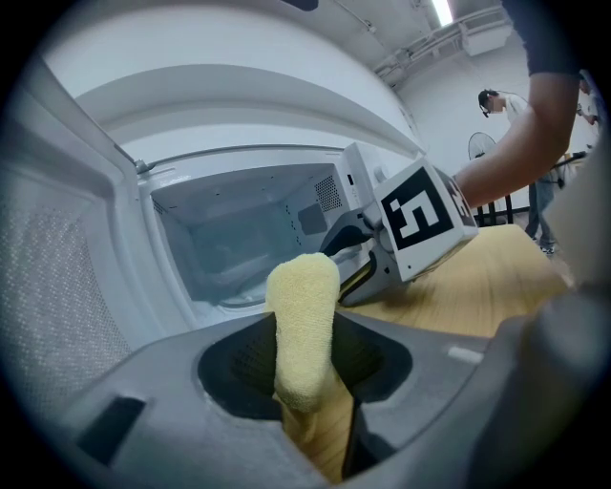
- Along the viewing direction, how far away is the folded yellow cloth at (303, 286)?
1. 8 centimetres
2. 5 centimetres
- 1
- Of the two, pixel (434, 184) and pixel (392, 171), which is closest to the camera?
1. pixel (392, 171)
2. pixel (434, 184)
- 2
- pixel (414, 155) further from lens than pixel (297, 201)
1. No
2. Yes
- 2
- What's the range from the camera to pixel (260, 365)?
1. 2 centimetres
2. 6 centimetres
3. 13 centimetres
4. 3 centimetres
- 2
